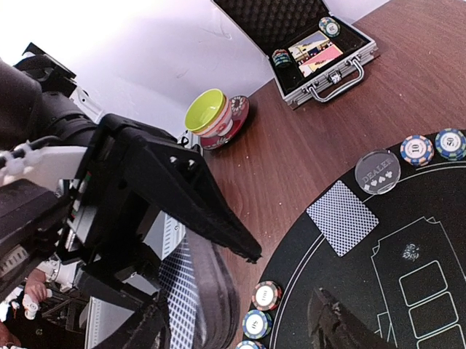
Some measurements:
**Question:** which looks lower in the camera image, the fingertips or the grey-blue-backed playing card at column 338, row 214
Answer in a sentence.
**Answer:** The fingertips are lower in the camera image.

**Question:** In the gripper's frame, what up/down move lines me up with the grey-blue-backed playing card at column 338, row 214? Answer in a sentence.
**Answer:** The gripper's vertical error to the grey-blue-backed playing card at column 338, row 214, expressed in its own frame, is 3.0 in down.

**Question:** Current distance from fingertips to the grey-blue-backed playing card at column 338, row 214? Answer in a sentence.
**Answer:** From the end effector fingertips to the grey-blue-backed playing card at column 338, row 214 it is 9.2 in.

